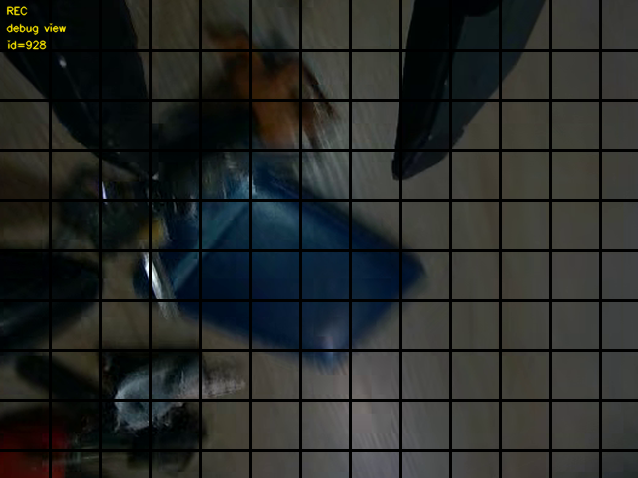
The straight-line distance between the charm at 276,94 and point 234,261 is 0.071 meters.
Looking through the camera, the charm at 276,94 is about 0.153 meters away.
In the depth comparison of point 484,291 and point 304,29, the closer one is point 304,29.
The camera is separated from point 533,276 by 0.252 meters.
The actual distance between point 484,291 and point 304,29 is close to 0.161 meters.
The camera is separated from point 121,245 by 0.175 meters.
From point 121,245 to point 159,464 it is 0.124 meters.
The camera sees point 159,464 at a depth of 0.236 meters.
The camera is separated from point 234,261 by 0.193 meters.
